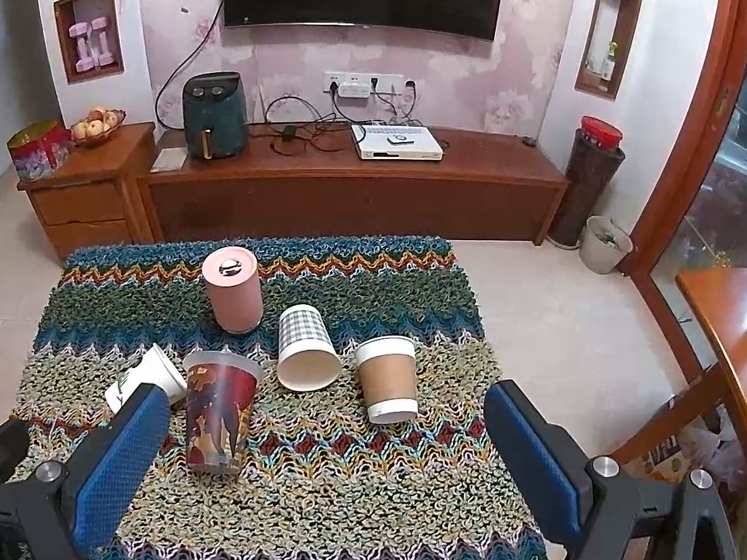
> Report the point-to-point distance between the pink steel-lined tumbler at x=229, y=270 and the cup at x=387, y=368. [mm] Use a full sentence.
The cup at x=387, y=368 lies at a distance from the pink steel-lined tumbler at x=229, y=270 of about 207 mm.
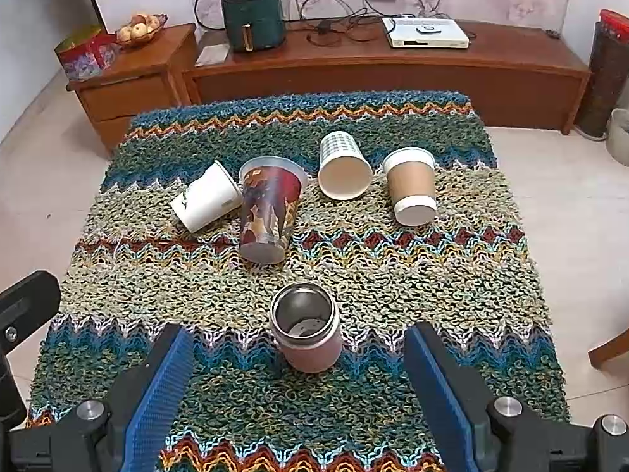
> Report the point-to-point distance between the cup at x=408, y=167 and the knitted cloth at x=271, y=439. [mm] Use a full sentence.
The knitted cloth at x=271, y=439 lies at a distance from the cup at x=408, y=167 of about 357 mm.
